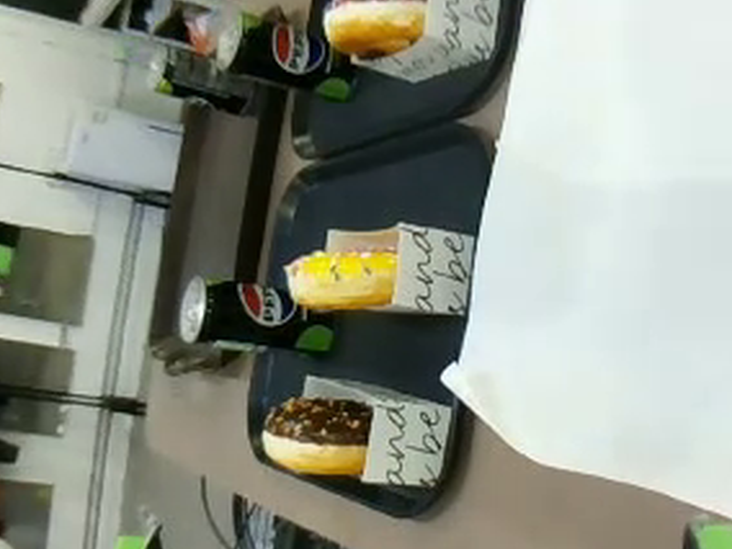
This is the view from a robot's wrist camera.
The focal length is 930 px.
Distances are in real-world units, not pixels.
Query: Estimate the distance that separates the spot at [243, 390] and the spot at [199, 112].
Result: 45.2 centimeters.
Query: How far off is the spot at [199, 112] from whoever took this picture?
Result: 119.0 centimeters.
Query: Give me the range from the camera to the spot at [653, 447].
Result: 39.0 centimeters.
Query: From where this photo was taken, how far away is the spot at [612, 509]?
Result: 44.2 centimeters.
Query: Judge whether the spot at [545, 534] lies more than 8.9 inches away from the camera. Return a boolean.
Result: True
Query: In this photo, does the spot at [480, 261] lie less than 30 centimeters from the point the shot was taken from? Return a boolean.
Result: False
